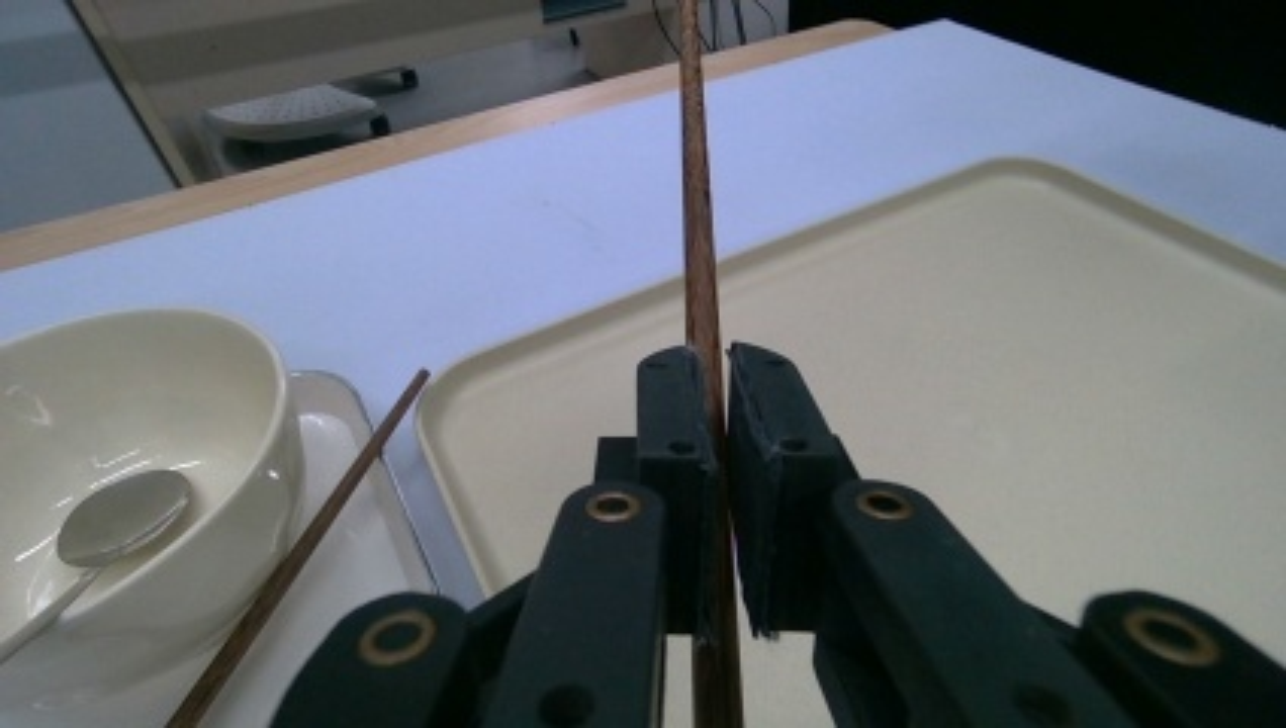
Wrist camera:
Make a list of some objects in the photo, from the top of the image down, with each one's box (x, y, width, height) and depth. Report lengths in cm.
beige tray: [419, 161, 867, 564], 27.2 cm
white bowl: [0, 309, 303, 398], 21.8 cm
white tray: [0, 373, 437, 355], 22.3 cm
metal spoon: [0, 470, 191, 194], 21.0 cm

